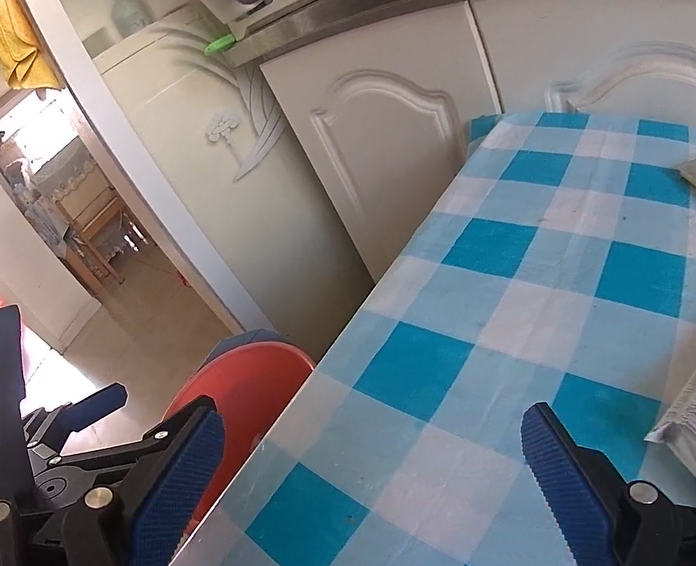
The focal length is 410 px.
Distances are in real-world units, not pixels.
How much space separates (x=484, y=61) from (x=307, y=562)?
1.622ft

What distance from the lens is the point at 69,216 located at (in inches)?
77.94

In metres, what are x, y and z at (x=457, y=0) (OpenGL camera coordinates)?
(0.114, 0.315, -0.361)

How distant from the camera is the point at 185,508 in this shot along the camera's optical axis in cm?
8.2

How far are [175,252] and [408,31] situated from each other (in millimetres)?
543

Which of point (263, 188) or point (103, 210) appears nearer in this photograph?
point (263, 188)

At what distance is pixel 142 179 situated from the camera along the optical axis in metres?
0.589

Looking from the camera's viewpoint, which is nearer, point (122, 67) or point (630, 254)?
point (630, 254)

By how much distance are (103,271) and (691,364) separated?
2.872 meters

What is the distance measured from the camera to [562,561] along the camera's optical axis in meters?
0.126

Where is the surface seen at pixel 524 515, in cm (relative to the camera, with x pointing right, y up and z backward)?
(7.8, -10.5, -15.0)

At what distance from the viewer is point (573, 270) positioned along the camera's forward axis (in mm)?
233

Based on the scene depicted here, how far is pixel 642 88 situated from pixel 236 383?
56.5cm

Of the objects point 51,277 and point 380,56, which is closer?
point 380,56

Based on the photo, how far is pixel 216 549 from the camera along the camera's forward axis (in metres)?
0.195

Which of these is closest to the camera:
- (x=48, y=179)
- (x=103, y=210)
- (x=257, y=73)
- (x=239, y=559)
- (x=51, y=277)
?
(x=239, y=559)

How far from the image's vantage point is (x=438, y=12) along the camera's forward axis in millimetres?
387

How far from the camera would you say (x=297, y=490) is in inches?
8.15

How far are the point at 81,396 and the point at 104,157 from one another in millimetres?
1525

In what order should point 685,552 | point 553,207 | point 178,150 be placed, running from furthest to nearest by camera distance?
point 178,150 > point 553,207 > point 685,552

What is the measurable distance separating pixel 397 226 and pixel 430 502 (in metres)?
0.610

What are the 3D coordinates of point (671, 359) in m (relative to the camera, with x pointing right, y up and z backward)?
(0.170, -0.039, -0.163)

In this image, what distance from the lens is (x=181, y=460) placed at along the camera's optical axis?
8.6cm
